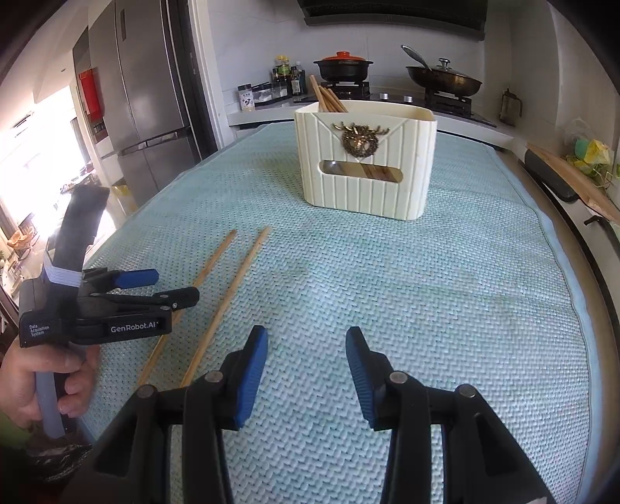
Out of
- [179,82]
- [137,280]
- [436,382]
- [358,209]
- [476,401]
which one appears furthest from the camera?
[179,82]

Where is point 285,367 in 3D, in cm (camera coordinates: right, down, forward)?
(-1.5, 7.3, 16.3)

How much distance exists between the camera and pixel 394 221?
0.272 meters

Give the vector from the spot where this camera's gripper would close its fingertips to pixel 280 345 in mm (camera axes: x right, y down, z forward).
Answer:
(-21, 23, 47)

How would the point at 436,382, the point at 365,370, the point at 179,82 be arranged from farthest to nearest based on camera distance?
the point at 179,82 → the point at 436,382 → the point at 365,370

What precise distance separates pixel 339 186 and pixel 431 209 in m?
0.135

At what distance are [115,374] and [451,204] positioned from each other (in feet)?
1.523

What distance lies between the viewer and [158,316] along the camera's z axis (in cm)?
14.0

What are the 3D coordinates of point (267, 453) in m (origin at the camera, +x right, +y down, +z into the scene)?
(-0.025, 0.120, 0.119)

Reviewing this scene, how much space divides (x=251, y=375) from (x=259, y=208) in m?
0.271

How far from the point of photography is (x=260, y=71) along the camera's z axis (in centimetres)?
84.3

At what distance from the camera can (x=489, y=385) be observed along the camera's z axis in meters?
0.126

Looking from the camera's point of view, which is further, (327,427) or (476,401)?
(327,427)

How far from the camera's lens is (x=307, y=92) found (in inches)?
41.42

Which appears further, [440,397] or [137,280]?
[137,280]

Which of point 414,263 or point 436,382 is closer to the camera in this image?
point 436,382

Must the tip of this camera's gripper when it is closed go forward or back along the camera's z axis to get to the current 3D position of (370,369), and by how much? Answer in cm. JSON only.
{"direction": "back", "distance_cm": 4.6}

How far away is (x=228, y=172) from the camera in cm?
43.9

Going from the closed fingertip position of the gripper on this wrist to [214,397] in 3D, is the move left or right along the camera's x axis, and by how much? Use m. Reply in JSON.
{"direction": "left", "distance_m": 0.032}

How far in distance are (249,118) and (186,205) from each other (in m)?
0.604

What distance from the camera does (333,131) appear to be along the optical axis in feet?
0.730

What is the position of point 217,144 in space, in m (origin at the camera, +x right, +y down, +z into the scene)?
(-0.351, -0.490, 0.809)

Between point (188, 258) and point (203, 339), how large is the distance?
0.399ft

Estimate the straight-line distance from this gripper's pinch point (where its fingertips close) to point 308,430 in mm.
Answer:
70

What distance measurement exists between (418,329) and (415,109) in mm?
292

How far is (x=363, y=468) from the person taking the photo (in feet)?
0.350

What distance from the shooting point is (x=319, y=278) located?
0.720 feet
